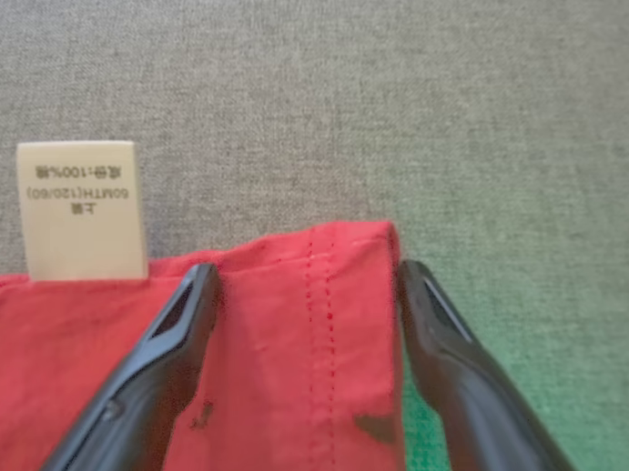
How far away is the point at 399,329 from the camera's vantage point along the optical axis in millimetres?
100

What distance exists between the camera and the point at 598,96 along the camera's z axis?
0.422ft

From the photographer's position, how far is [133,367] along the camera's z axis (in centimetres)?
7.7

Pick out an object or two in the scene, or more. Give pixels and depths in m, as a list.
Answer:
- white care label (82, 209): 0.102 m

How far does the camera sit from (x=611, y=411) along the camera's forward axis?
108 millimetres

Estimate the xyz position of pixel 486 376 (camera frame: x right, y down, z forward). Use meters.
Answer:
(0.027, 0.022, 0.075)

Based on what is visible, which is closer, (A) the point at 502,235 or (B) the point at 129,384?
(B) the point at 129,384

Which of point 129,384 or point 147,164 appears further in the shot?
point 147,164

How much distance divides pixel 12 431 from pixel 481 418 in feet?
0.322

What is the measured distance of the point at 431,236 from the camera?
0.120 metres

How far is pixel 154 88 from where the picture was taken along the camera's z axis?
135mm

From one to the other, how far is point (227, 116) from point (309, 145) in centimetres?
2.6

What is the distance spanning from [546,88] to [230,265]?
0.102m

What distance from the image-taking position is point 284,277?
10.3 cm

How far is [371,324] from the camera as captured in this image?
0.098 m

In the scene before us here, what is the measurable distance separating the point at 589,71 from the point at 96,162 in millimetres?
137

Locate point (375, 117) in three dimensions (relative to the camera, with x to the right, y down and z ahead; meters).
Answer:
(0.018, -0.034, 0.129)

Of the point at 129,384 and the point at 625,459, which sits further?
the point at 625,459
